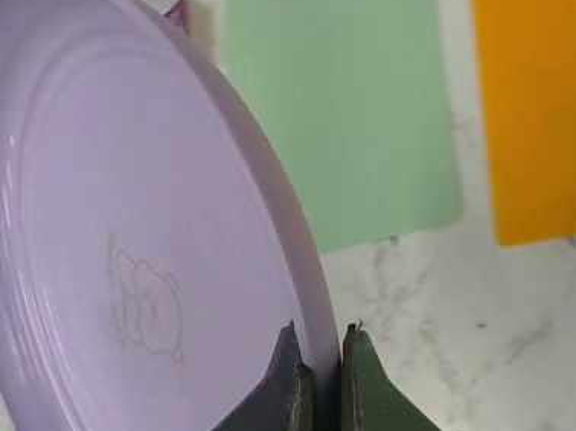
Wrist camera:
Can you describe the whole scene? A pale purple plate with a faint cartoon animal outline is tilted up on the left, with dark gripper fingers at its edge. Behind it is a white and grey marbled surface. A flat pale green item and a flat orange item lie toward the top and right.
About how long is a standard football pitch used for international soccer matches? About 100 to 110 metres
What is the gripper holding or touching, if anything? The rim of a lavender plate
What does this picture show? A close-up view of a gripper at the rim of a lavender plate, above a marbled surface with flat green and orange items on it.
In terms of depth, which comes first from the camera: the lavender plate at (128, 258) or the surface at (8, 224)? The lavender plate at (128, 258)
